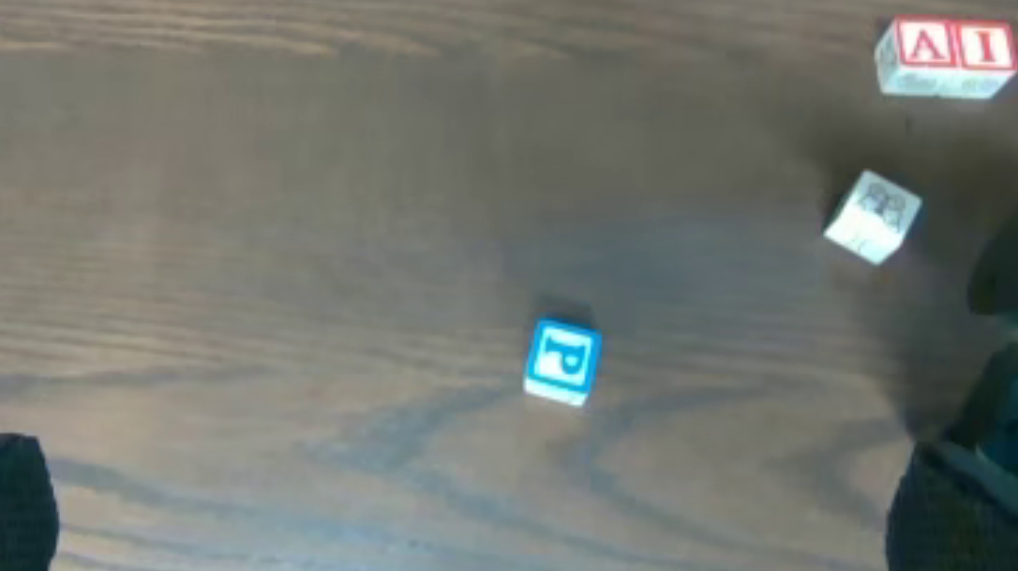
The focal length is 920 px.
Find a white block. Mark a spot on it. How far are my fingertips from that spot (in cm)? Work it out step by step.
Where the fingertips would meet: pixel (453, 484), depth ≈ 9.5 cm
White block: pixel (946, 57), depth ≈ 47.2 cm
Ahead = object depth - fingertip depth = 47.2 - 9.5 = 37.7 cm
Right of the fingertips ≈ 25.2 cm
Down from the fingertips ≈ -8.7 cm
Distance = √(ahead² + right² + down²) = √(37.7² + 25.2² + (-8.7)²) = 46.2 cm
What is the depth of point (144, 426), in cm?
44.4
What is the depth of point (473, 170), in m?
0.49
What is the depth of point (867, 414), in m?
0.43
